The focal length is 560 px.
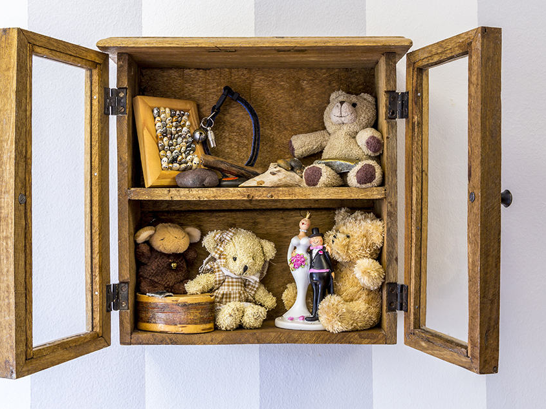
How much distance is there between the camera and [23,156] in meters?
0.89

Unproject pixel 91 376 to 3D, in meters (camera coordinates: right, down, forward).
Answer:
(-0.43, 0.41, 1.31)

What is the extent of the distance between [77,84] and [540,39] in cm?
104

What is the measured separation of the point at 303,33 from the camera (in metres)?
1.32

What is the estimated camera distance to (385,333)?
3.64 ft

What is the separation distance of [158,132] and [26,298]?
42cm

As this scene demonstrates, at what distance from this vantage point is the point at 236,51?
43.0 inches

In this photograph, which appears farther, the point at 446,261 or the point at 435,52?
the point at 446,261

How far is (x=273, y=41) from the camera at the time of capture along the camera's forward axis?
1.06 meters

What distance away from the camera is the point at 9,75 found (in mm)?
884

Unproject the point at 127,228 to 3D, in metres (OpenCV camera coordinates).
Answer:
(-0.29, 0.05, 1.10)

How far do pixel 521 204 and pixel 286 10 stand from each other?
713 millimetres

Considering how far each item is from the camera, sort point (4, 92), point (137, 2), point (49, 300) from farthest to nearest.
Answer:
point (137, 2) → point (49, 300) → point (4, 92)

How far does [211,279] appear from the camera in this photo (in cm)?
119

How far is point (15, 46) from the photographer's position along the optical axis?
89cm

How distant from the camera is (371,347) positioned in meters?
1.33

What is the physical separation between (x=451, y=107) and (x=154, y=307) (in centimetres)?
80

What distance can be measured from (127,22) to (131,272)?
60cm

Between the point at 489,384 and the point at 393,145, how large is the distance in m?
0.63

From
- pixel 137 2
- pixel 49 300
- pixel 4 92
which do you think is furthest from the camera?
pixel 137 2

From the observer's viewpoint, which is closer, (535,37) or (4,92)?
(4,92)

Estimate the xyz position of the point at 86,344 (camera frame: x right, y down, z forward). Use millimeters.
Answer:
(-348, 262, 1035)

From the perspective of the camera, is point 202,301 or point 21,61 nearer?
point 21,61
